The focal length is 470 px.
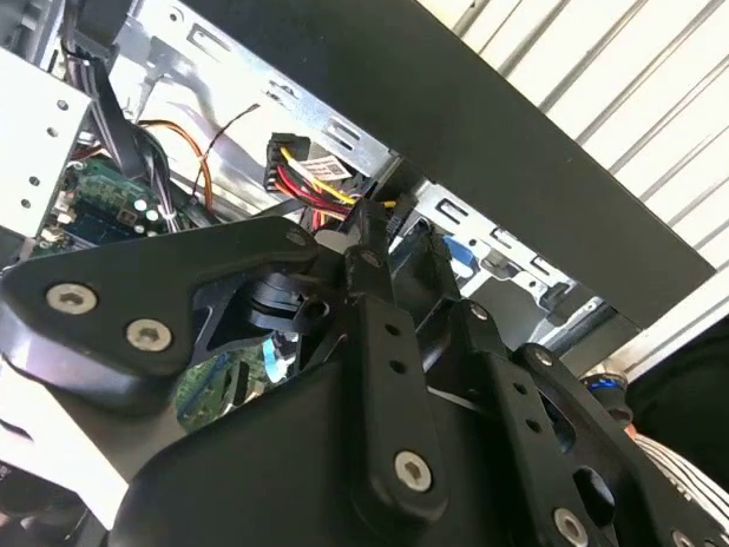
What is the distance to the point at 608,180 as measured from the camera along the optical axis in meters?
0.155

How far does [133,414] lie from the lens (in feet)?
0.218

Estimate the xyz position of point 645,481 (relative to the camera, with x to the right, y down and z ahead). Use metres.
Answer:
(0.052, 0.039, 0.086)

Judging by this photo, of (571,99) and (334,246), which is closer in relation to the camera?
(334,246)

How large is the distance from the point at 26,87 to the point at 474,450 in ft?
0.517

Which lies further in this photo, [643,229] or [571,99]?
[571,99]

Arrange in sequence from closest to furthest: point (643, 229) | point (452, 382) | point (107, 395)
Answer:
point (107, 395) → point (452, 382) → point (643, 229)

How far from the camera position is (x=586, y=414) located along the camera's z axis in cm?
10.2

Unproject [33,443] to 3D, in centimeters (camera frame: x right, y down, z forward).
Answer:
(-5.0, 2.6, 7.0)

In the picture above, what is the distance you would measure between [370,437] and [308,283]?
49 mm

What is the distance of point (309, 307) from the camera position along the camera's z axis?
0.110m

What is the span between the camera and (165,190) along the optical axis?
0.813ft

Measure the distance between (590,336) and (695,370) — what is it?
0.681 metres

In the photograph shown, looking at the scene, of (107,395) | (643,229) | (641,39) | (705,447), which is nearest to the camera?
(107,395)

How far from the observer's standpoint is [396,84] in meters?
0.133

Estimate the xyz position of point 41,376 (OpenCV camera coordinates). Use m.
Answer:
(-0.044, 0.014, 0.064)

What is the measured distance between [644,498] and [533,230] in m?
0.099

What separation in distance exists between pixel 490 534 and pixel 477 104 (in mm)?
114

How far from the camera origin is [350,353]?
8.7cm

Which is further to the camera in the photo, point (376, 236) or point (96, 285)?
point (376, 236)

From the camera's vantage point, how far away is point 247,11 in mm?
120

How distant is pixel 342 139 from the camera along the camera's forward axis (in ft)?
0.475
